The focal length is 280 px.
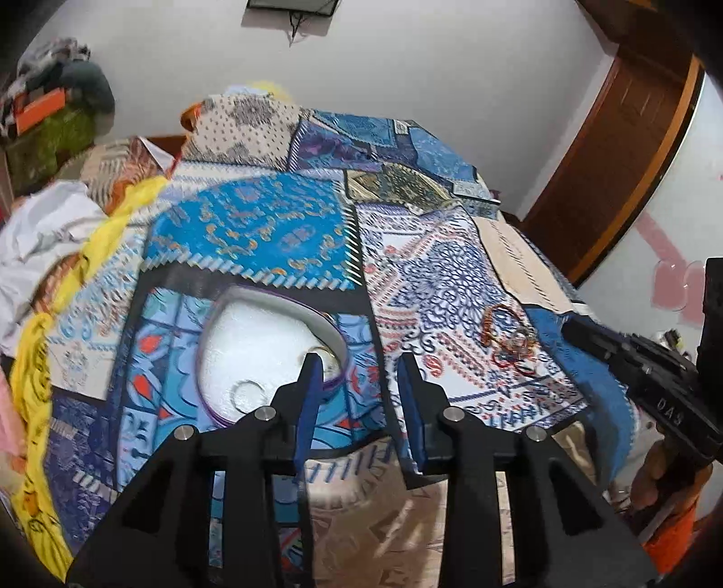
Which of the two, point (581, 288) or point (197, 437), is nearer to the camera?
point (197, 437)

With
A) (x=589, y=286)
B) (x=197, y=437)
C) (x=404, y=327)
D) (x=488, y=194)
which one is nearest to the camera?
(x=197, y=437)

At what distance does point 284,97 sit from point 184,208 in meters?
1.256

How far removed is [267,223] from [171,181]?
30.2cm

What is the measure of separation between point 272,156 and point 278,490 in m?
0.526

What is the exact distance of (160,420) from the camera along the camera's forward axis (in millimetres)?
131

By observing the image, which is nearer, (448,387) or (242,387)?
(242,387)

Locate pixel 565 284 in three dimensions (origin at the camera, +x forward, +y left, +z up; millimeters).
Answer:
(382, -346, 13)

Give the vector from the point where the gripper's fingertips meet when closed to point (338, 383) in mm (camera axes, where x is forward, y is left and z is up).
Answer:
(39, 15, -24)

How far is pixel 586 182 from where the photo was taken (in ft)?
4.483

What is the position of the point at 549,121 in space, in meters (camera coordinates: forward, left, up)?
(1.377, -1.348, 1.222)

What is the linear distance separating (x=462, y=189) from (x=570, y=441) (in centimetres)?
60.5

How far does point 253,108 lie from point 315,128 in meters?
0.157

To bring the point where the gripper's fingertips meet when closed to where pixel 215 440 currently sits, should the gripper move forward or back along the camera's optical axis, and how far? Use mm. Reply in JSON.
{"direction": "back", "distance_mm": 65}

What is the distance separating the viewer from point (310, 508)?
0.120 m

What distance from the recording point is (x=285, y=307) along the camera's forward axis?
0.638 ft

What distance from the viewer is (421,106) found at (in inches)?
50.07

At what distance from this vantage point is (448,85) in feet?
3.848

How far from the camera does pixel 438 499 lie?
0.112 metres

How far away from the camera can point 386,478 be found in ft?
0.401

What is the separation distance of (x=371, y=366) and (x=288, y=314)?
0.237ft

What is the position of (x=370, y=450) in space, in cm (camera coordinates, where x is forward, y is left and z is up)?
(14.1, -0.4, -9.1)

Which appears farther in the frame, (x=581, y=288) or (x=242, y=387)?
(x=581, y=288)

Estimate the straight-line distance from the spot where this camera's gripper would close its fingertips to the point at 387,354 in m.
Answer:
0.073

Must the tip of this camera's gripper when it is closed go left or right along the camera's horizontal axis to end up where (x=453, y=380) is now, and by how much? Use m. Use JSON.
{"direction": "right", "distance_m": 0.063}

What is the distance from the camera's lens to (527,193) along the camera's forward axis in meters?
1.919

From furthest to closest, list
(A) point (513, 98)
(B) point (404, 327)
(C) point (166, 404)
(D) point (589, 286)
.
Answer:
(A) point (513, 98)
(D) point (589, 286)
(B) point (404, 327)
(C) point (166, 404)
